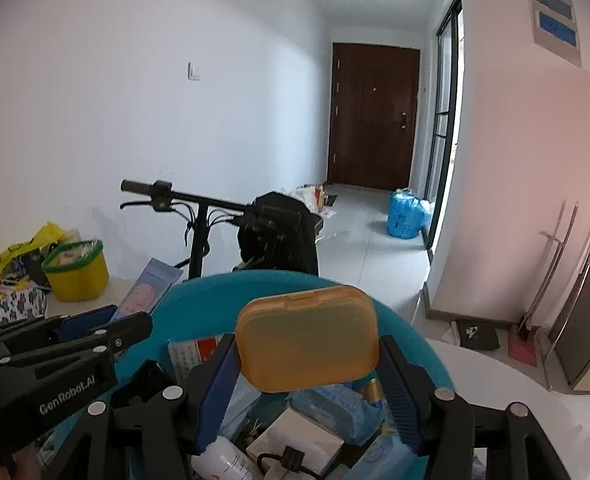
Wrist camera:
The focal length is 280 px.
From the white bottle located at (232, 471) to the orange case located at (307, 338) it is 13.9 cm.
When the orange case located at (307, 338) and the white bottle located at (232, 471) are compared by camera distance, the farther is the white bottle.
The z-distance from the camera to the point at (428, 75) is 239.8 cm.
Straight-line distance, the point at (173, 363) to the point at (227, 163): 140.9 cm.
The camera's distance to the point at (227, 163) comes out to 151.8 cm.
The camera's distance to the point at (247, 107) comes out to 157.9 cm.
From the camera's viewpoint, the farther of the point at (101, 223) and the point at (231, 464) is the point at (101, 223).
The z-distance from the camera to the point at (173, 363) is 25.9 cm.
